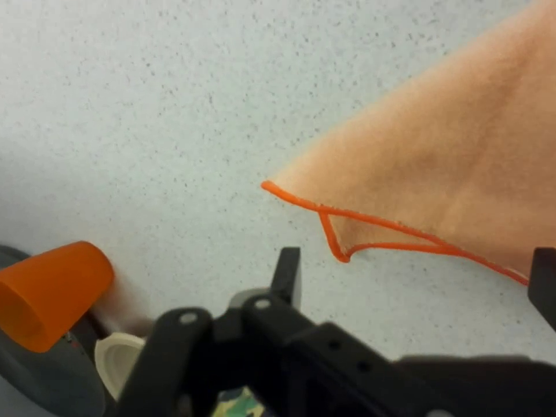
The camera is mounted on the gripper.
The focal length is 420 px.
| the orange cup aperture needed | 6.7cm. |
| the orange cup vs the cloth farther | The orange cup. |
